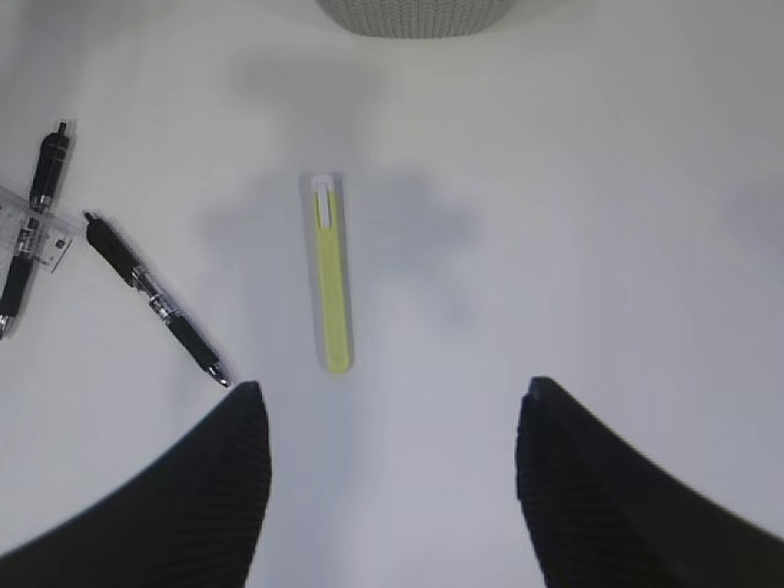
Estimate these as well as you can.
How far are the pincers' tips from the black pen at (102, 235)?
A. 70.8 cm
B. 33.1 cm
B
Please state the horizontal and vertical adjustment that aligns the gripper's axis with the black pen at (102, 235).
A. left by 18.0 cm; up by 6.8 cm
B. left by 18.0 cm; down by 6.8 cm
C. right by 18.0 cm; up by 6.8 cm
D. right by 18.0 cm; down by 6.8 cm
B
